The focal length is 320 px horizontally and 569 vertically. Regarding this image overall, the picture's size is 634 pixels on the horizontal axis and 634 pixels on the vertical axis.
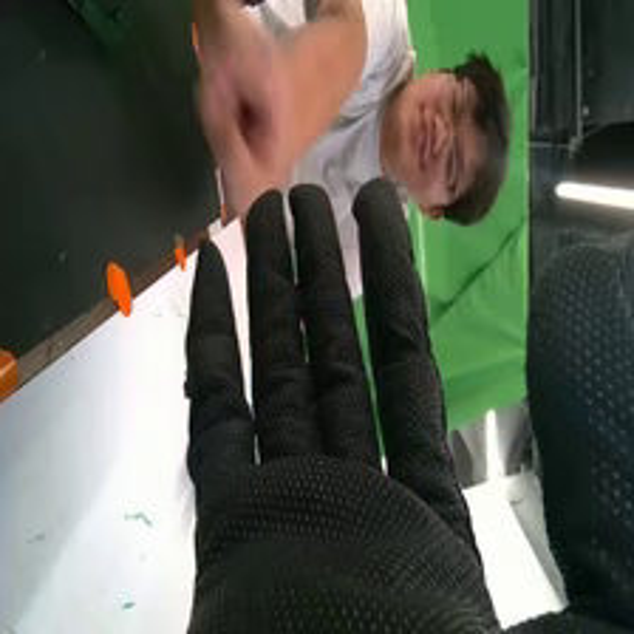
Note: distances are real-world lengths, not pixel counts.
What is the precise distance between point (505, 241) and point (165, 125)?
4.298 feet

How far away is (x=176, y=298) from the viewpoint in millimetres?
251

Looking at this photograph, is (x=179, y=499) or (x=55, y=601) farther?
(x=179, y=499)

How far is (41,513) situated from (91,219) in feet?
0.29

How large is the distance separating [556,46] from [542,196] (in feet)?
1.60

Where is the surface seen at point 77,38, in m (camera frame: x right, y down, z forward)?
(-0.135, -0.087, 0.177)

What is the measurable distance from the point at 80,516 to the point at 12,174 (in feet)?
0.29

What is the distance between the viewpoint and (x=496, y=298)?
127.6 cm

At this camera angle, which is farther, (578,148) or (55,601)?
(578,148)

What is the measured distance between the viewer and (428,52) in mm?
1182

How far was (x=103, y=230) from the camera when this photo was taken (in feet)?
0.59

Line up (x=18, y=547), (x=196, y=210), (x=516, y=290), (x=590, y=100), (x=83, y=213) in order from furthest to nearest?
1. (x=590, y=100)
2. (x=516, y=290)
3. (x=196, y=210)
4. (x=83, y=213)
5. (x=18, y=547)

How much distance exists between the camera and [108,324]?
0.582 ft

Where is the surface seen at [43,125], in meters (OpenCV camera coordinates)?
(-0.130, -0.050, 0.150)

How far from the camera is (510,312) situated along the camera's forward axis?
1280mm

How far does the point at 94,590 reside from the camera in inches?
5.91

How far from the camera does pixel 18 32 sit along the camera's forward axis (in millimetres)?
143

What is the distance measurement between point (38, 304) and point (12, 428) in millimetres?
32

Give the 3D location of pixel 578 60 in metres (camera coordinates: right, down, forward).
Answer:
(1.433, -0.793, 1.757)

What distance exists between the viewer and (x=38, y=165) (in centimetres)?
14.5

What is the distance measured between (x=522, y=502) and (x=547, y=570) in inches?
13.01

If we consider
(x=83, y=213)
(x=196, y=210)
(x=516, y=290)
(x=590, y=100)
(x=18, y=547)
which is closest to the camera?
(x=18, y=547)
